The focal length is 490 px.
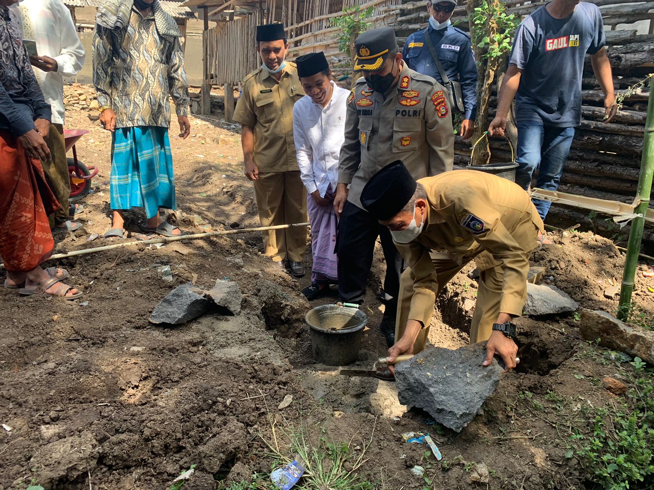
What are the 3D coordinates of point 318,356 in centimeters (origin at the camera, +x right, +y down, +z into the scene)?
(-6, 81, 359)

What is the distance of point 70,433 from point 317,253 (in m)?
2.64

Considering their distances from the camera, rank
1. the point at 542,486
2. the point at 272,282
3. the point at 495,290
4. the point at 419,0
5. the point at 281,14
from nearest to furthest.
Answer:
the point at 542,486
the point at 495,290
the point at 272,282
the point at 419,0
the point at 281,14

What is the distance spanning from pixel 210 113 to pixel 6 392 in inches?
522

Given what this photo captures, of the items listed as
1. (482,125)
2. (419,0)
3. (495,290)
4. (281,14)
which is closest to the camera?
(495,290)

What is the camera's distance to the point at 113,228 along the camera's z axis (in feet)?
15.9

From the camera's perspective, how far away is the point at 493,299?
312 cm

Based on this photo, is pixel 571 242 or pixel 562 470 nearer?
pixel 562 470

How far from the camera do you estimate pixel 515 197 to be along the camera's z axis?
112 inches

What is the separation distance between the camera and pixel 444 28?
4.79 m

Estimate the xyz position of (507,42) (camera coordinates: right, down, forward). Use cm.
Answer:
(183, -206, 500)

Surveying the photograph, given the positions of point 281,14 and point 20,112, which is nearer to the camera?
point 20,112

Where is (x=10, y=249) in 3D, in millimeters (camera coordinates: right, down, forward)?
(-2177, 32, 3393)

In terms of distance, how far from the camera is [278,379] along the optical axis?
9.44ft

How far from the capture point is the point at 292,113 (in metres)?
4.70

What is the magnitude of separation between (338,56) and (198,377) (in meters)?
8.17

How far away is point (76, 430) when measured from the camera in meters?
2.29

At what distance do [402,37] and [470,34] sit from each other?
237cm

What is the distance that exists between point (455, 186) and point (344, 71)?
273 inches

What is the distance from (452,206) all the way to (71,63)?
4.02 metres

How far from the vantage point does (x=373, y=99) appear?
3535mm

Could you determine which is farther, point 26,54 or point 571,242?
point 571,242

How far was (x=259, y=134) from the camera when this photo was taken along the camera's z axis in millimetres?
4832
